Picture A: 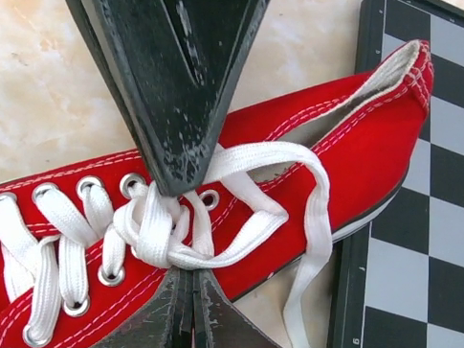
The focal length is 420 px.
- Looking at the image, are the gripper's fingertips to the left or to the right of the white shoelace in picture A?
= right
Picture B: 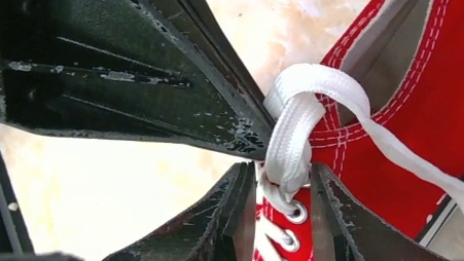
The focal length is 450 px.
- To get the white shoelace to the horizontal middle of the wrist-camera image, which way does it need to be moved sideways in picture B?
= left
